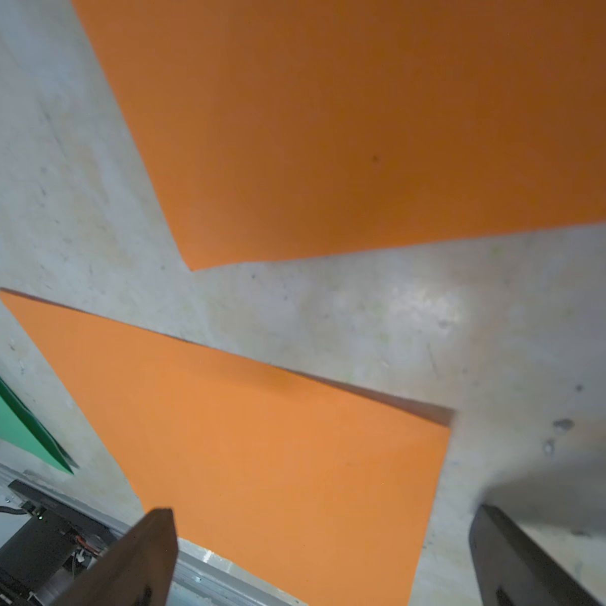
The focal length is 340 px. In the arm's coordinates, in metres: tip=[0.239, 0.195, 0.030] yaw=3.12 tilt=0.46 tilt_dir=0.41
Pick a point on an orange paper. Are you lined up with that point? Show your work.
Orange paper: pixel (294, 472)
Going straight down, the gripper lands at: (350, 461)
Error right in the image ≈ -0.022 m
Error up in the image ≈ -0.021 m
Image right, in the arm's axes = (cos(yaw), sin(yaw)) = (cos(3.12), sin(3.12)) = (-1.000, 0.022)
Image up, in the arm's axes = (-sin(yaw), cos(yaw)) = (-0.022, -1.000)
Move = error right × image right + error up × image up = -0.022 × (-1.000, 0.022) + (-0.021) × (-0.022, -1.000) = (0.022, 0.021) m
New position = tip + move = (0.239, 0.195) + (0.022, 0.021) = (0.261, 0.216) m
Distance to move = √(0.022² + 0.021²) = 0.030 m
Lined up (within 0.02 m)? 0.030 ≥ 0.02, so no
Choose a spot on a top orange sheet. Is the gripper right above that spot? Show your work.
Top orange sheet: pixel (344, 124)
Going straight down, the gripper lands at: (350, 461)
Error right in the image ≈ -0.006 m
Error up in the image ≈ 0.087 m
Image right, in the arm's axes = (cos(yaw), sin(yaw)) = (cos(3.12), sin(3.12)) = (-1.000, 0.022)
Image up, in the arm's axes = (-sin(yaw), cos(yaw)) = (-0.022, -1.000)
Move = error right × image right + error up × image up = -0.006 × (-1.000, 0.022) + 0.087 × (-0.022, -1.000) = (0.004, -0.087) m
New position = tip + move = (0.239, 0.195) + (0.004, -0.087) = (0.243, 0.108) m
Distance to move = √(0.004² + (-0.087)²) = 0.087 m
Lined up (within 0.02 m)? 0.087 ≥ 0.02, so no
